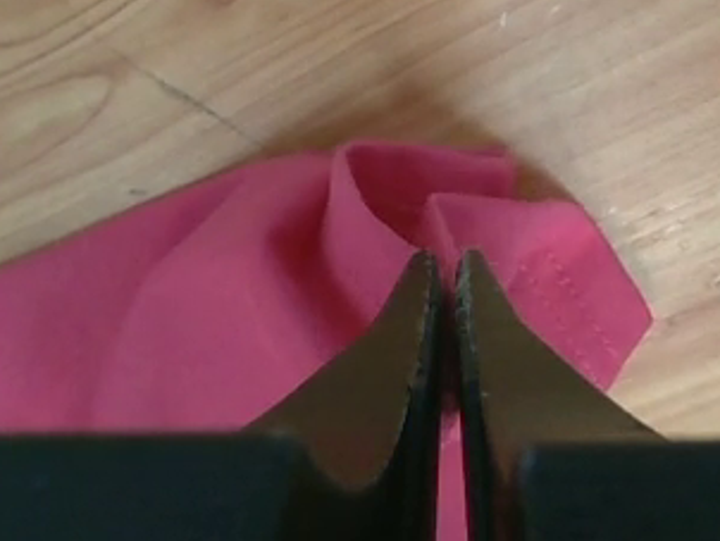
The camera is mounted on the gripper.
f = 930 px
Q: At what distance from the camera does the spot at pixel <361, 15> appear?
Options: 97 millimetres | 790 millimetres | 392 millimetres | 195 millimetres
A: 195 millimetres
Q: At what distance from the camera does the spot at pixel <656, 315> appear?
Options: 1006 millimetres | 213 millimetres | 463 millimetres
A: 213 millimetres
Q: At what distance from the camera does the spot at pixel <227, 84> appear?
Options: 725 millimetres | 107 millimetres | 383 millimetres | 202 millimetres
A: 202 millimetres
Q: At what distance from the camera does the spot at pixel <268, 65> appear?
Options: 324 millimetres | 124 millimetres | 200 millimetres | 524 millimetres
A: 200 millimetres
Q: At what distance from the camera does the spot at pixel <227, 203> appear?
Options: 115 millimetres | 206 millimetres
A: 206 millimetres
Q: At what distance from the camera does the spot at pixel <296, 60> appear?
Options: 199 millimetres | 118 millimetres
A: 199 millimetres
